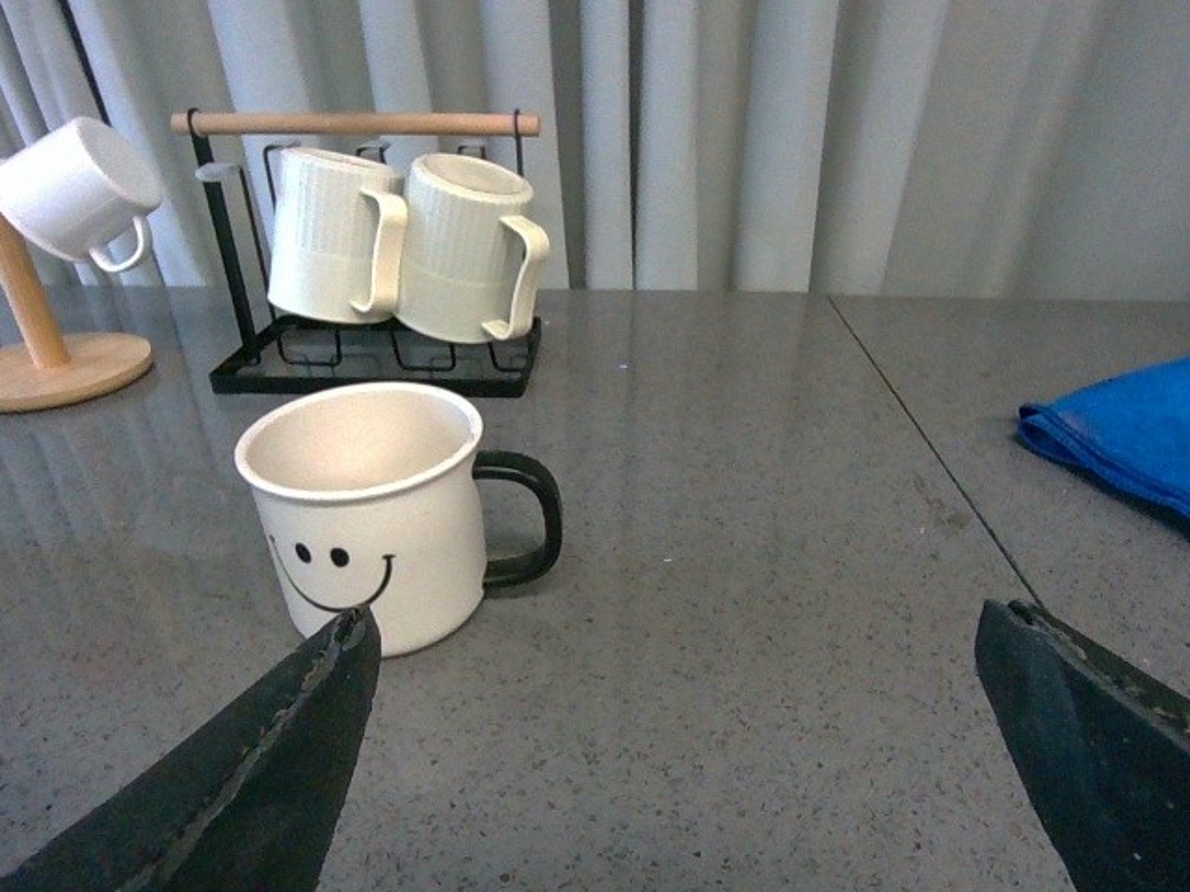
Q: To give the black handle more sideways clearance from the wooden mug tree, which way should the black handle be slid in the image, left or right?
A: Right.
Q: Which way should the camera turn, left or right, for the blue cloth at (1122, 428) to leave the frame before whatever is at the centre of the current view does?
A: Left.
Q: Counting sideways only, which of the cup or the wooden mug tree sits farther from the right side of the frame?
A: The wooden mug tree.
Q: Suppose someone stood far beyond both objects, looking straight back toward the camera. Which would be nearer to them, the black handle or the wooden mug tree?
A: The wooden mug tree.
Q: If the only one of the black handle and the wooden mug tree left unmoved is the one nearest the lens, is the wooden mug tree left unmoved?
A: No.
